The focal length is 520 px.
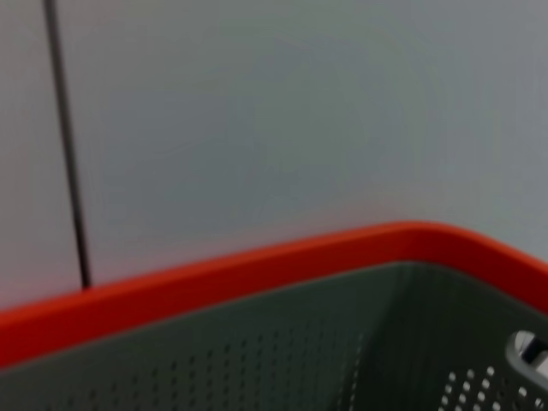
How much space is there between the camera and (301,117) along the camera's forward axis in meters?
0.26

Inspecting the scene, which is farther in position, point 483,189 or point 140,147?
point 483,189

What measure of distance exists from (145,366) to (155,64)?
146mm

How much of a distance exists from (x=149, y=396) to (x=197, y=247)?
8.1 centimetres

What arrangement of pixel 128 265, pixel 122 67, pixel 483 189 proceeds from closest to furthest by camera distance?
pixel 122 67 < pixel 128 265 < pixel 483 189

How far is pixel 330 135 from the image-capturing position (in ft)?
0.92

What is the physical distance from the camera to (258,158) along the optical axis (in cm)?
26.2

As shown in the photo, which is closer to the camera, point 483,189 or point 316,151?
point 316,151

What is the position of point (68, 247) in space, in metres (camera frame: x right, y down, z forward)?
(-0.088, 0.017, 0.231)

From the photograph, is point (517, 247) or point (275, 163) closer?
point (275, 163)

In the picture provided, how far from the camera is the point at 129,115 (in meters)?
0.22

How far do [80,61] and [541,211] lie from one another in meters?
0.38

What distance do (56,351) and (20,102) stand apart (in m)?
0.11

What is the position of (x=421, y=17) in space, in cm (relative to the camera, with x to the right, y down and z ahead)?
(8.1, -10.1, 27.7)

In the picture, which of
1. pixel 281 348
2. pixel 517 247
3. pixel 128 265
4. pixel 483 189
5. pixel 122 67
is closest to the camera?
pixel 122 67

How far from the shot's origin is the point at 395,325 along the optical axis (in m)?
0.34

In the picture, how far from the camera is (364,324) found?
0.34 meters

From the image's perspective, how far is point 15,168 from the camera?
20.6 cm

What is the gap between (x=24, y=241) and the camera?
0.721 feet

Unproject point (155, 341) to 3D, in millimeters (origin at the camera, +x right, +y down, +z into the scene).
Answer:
(-56, 65, 259)

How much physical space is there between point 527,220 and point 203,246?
28.8cm

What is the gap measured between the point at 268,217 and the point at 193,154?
60 mm

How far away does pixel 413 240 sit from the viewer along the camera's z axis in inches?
12.61
